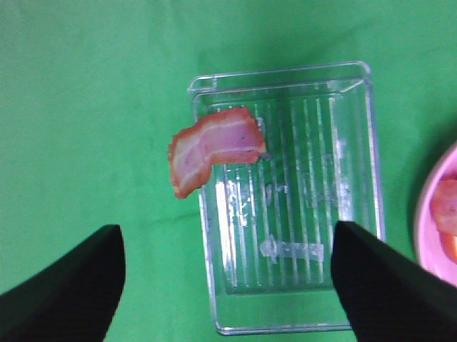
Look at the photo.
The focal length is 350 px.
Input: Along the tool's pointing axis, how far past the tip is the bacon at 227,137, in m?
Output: Approx. 0.189 m.
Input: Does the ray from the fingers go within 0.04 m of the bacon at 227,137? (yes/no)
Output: Yes
